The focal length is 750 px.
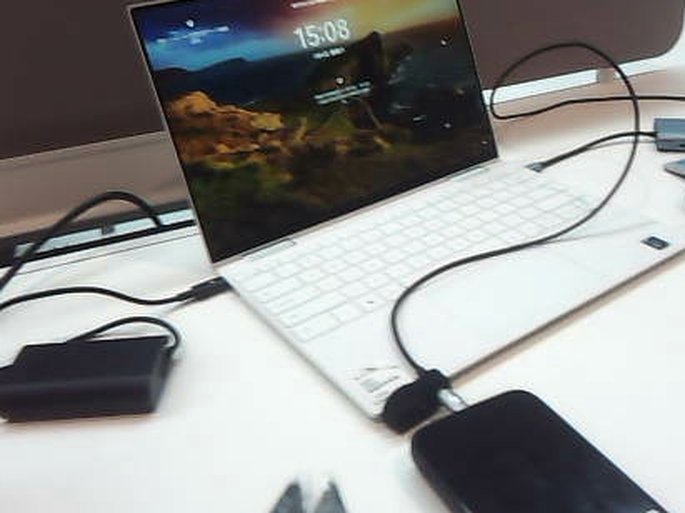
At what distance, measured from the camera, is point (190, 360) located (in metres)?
0.491

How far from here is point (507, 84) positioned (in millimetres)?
841

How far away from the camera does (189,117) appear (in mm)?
562

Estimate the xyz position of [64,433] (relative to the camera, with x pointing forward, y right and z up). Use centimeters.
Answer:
(44.3, -15.5, -9.9)

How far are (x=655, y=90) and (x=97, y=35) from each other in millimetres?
608

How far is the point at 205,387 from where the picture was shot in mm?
466

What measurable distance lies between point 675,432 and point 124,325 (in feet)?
1.157

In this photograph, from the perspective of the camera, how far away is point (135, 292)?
566 mm

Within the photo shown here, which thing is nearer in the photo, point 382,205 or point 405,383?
point 405,383

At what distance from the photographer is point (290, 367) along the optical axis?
476 mm

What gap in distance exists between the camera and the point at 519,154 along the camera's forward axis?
0.726 m

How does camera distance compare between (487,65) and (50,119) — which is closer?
(50,119)

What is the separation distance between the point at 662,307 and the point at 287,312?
250 mm

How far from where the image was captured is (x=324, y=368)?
0.460 meters

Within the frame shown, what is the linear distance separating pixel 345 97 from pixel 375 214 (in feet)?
0.330

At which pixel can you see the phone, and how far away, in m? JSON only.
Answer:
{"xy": [574, 510], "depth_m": 0.349}

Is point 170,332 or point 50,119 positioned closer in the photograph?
point 170,332

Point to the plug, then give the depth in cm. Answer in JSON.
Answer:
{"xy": [419, 398], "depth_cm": 41.8}

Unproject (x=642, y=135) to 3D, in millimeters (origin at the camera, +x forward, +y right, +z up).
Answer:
(742, 302, 122)
